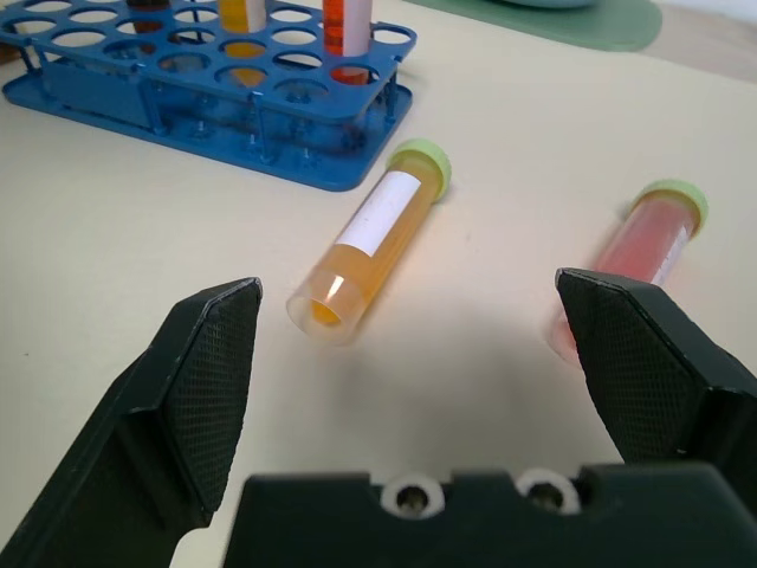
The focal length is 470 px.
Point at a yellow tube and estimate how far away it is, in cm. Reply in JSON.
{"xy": [327, 307], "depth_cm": 17.7}
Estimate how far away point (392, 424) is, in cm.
16.7
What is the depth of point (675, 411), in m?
0.065
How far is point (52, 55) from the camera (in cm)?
26.9
